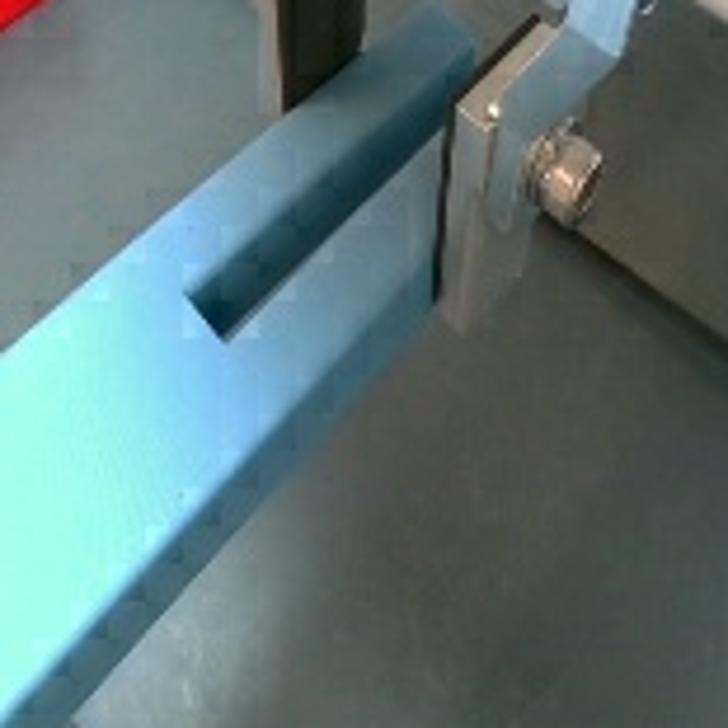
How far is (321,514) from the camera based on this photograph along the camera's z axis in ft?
0.758

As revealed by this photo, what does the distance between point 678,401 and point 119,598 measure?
0.672 ft

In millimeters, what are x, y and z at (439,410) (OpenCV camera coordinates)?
(25, 12, 248)

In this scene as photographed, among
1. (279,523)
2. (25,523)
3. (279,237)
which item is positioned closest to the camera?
(25,523)

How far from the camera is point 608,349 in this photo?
0.855 feet

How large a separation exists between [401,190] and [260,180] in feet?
0.088

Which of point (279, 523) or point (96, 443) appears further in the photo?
point (279, 523)

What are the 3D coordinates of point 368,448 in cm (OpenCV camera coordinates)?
(0.2, 2.1, 24.1)

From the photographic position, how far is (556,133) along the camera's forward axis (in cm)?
11.7

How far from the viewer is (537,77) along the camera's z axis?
0.114m

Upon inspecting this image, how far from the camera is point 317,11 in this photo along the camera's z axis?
143mm

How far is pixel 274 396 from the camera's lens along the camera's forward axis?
4.74 inches

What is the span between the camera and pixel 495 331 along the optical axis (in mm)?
263

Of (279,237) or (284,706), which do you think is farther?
(284,706)

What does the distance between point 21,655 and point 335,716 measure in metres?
0.121

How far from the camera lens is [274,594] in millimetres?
219

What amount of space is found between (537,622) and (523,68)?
14.2 centimetres

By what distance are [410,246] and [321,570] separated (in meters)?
0.112

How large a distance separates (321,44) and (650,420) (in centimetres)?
15.8

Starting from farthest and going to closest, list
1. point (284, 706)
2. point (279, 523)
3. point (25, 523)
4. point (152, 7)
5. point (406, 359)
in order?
point (152, 7)
point (406, 359)
point (279, 523)
point (284, 706)
point (25, 523)

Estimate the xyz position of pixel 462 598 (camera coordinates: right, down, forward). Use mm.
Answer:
(29, 53, 221)

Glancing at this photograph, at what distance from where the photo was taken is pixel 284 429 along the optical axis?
121mm

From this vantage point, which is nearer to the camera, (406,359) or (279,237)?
(279,237)
